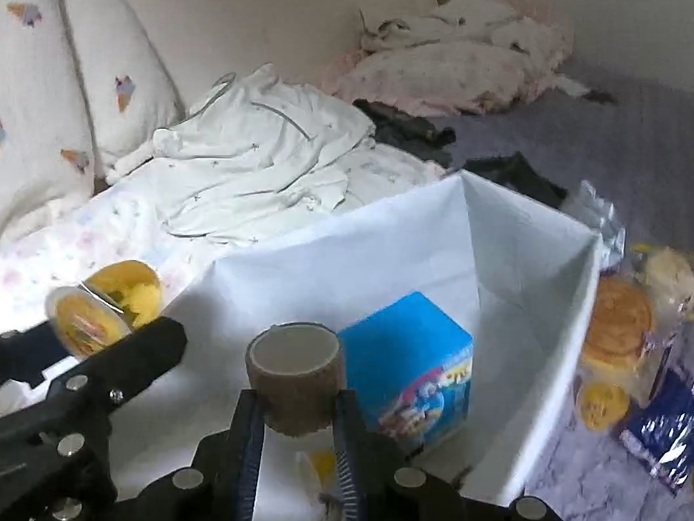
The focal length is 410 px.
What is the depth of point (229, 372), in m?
0.27
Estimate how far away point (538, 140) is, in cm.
51.2
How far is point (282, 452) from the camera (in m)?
0.29
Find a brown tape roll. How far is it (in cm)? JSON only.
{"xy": [295, 378], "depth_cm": 12.0}
